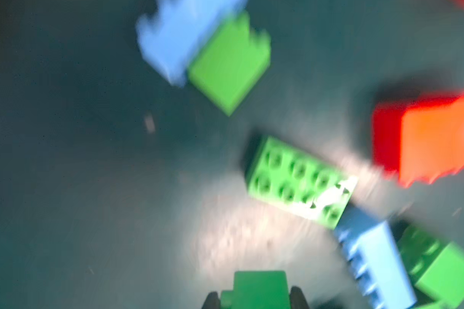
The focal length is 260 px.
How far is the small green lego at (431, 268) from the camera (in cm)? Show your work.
Actual size ~ 3.7 cm
Edges: (417, 288), (452, 242)
Apparent size = sqrt((452 - 417)**2 + (288 - 242)**2) = 58 px
Depth = focal length * actual size / apparent size = 260 * 3.7 / 58 = 16.6 cm
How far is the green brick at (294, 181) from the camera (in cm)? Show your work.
Actual size ~ 6.7 cm
Edges: (252, 162), (345, 206)
Apparent size = sqrt((345 - 252)**2 + (206 - 162)**2) = 103 px
Depth = focal length * actual size / apparent size = 260 * 6.7 / 103 = 16.9 cm
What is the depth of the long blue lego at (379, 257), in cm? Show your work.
Actual size ~ 3.2 cm
Edges: (351, 270), (397, 249)
Apparent size = sqrt((397 - 351)**2 + (270 - 249)**2) = 51 px
Depth = focal length * actual size / apparent size = 260 * 3.2 / 51 = 16.3 cm
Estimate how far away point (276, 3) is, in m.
0.155
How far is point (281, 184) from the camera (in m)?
0.158
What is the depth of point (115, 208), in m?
0.169
